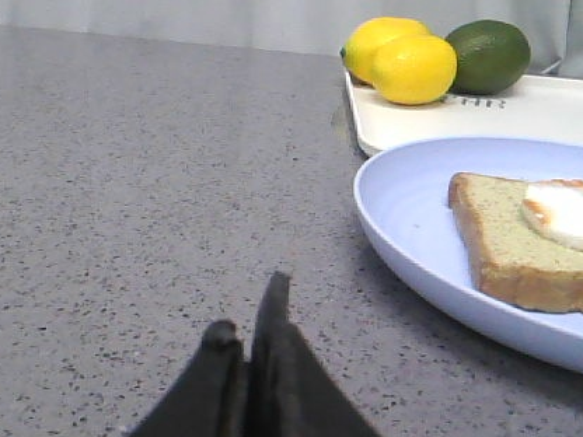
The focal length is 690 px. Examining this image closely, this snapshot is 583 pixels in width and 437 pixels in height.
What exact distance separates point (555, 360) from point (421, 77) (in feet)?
1.161

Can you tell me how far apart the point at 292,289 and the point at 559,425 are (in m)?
0.116

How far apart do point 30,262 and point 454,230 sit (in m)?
0.210

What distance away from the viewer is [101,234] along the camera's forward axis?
0.328m

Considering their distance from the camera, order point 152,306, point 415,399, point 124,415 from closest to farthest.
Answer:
point 124,415 → point 415,399 → point 152,306

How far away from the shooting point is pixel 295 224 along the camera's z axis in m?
0.361

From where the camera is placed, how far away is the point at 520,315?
0.238 meters

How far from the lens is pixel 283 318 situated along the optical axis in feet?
0.387

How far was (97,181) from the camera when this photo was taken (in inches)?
15.26

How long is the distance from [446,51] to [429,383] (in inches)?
15.18

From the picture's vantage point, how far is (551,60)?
775 mm

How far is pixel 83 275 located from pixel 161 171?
128 mm

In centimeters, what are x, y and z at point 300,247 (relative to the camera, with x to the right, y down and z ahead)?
(0.4, 1.4, 33.7)

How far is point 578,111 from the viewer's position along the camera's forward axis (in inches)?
24.56

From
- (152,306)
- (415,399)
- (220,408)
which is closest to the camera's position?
(220,408)

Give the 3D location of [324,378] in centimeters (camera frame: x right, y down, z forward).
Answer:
(0.5, 2.3, 9.9)

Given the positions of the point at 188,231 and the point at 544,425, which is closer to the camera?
the point at 544,425

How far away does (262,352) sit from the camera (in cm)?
11.3

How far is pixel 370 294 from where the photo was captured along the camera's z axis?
0.994ft

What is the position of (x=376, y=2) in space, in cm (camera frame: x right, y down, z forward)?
(9.1, -23.2, 74.4)

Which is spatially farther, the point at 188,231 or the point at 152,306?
the point at 188,231

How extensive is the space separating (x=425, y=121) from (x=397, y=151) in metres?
0.178
